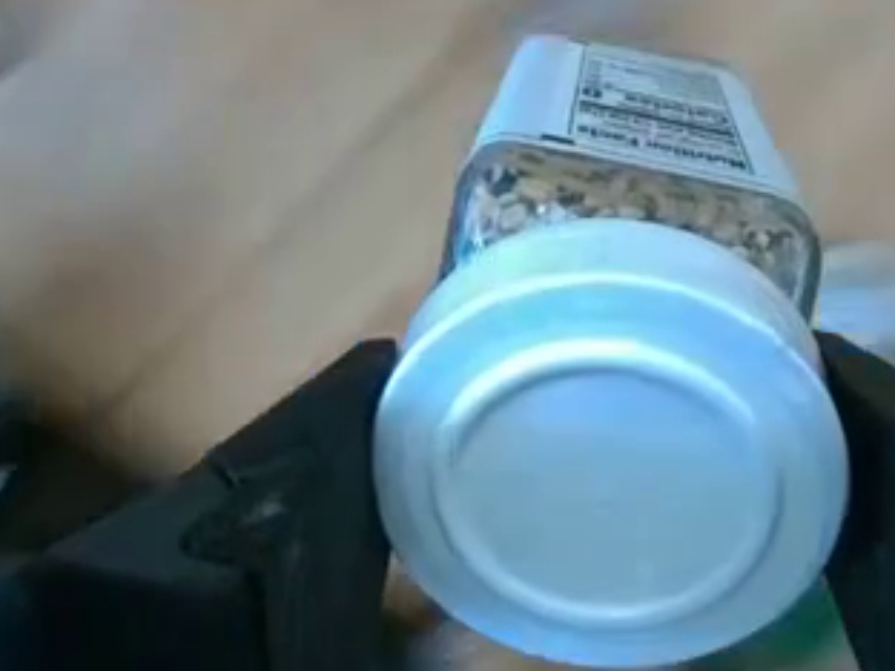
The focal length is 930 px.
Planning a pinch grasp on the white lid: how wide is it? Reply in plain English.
Something like 0.04m.
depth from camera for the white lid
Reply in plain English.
The white lid sits about 0.08m away.
